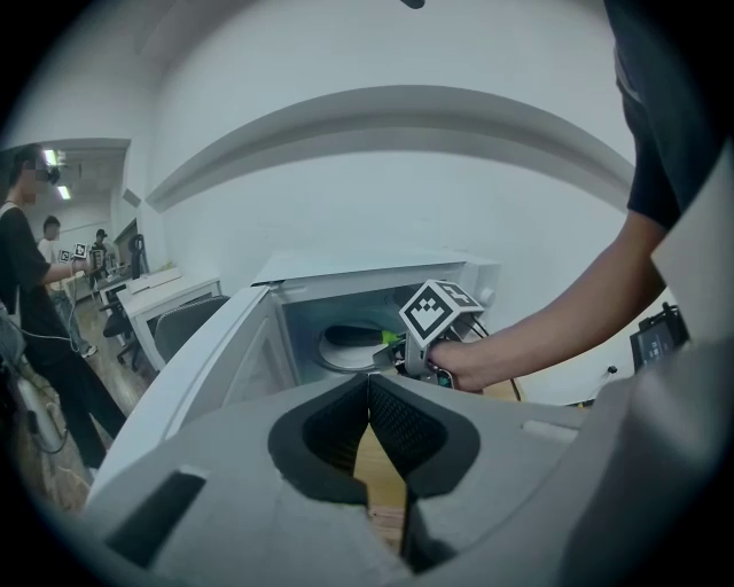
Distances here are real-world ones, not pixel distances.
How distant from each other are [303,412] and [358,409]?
40 mm

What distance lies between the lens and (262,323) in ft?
0.49

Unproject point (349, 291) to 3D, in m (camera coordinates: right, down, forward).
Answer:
(-0.026, 0.000, 0.234)

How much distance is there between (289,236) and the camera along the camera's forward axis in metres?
0.73

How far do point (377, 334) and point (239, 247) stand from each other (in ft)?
3.04

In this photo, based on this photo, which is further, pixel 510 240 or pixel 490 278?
pixel 510 240

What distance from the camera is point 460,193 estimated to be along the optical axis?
515mm

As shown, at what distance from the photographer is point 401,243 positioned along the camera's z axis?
62.8 cm

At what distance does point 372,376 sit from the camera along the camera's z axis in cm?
9.8

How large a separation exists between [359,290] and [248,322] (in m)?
0.15

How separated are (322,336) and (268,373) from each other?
0.901ft

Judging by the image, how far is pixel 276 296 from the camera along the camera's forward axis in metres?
0.20

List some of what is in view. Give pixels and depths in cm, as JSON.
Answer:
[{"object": "dark eggplant", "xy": [351, 336], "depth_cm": 39.3}]

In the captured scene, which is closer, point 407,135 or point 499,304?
point 407,135

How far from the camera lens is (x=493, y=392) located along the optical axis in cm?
32.6

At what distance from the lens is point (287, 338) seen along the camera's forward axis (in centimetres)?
21.8

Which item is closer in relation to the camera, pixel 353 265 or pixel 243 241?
pixel 353 265

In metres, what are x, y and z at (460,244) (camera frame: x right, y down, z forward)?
(0.335, -0.172, 0.577)
